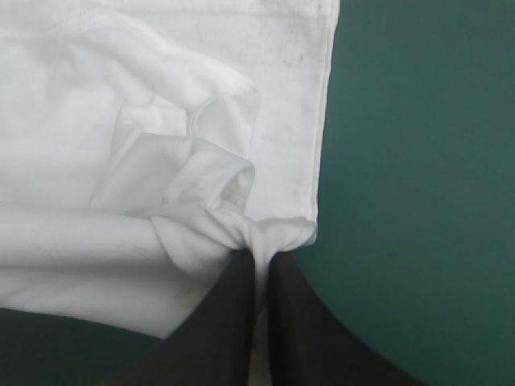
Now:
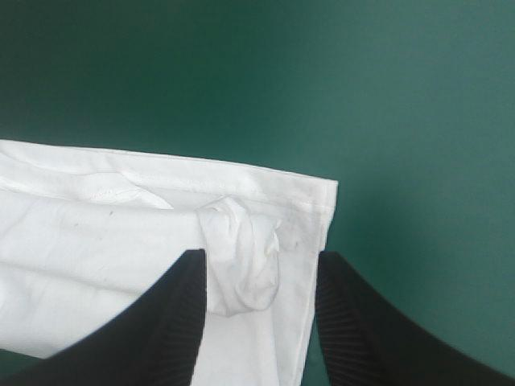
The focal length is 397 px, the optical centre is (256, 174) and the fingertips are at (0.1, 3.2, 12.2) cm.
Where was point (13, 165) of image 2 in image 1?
out of view
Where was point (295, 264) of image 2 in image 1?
[301, 78]
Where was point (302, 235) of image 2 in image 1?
[308, 44]
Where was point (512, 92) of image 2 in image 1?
out of view
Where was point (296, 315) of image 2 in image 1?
[305, 129]
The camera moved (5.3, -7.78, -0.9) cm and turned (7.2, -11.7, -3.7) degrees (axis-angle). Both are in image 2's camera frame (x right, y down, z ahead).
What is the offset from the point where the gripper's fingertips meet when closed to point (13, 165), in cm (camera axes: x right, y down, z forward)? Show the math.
In image 1: out of view, so can't triangulate
Depth ≈ 29.8 cm
Right of the camera = (x − centre x) × depth / focal length = (13 − 256) × 29.8 / 397 = -18.2 cm
Down from the camera = (y − centre y) × depth / focal length = (165 − 174) × 29.8 / 397 = -0.7 cm
From the fingertips = (right, down, depth) − fingertips = (-18.2, -0.7, 29.8) − (0.1, 3.2, 12.2) = (-18.3, -3.9, 17.6) cm
Between the fingers? no
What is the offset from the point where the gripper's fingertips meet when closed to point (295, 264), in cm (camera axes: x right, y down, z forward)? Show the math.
In image 1: (301, 78)
Lens distortion: small
Without the rotation = (301, 78) rotated by (-7.2, 11.7, 3.7) degrees = (389, 132)
Parallax in y = 132 − 264 = -132 px
Pixels from centre = 132 − 174 = -42 px
Depth = (focal length × move down − pixels from centre × move ahead) / parallax = (397 × (-7.78) − (-42) × (-0.9)) / (-132) = (-3088.66 − 37.8) / (-132) = -3126.46 / (-132) = 23.7 cm
Right of the camera = (x − centre x) × depth / focal length = (295 − 256) × 23.7 / 397 = 2.3 cm
Down from the camera = (y − centre y) × depth / focal length = (264 − 174) × 23.7 / 397 = 5.4 cm
From the fingertips = (right, down, depth) − fingertips = (2.3, 5.4, 23.7) − (0.1, 3.2, 12.2) = (2.2, 2.2, 11.5) cm
Between the fingers? no
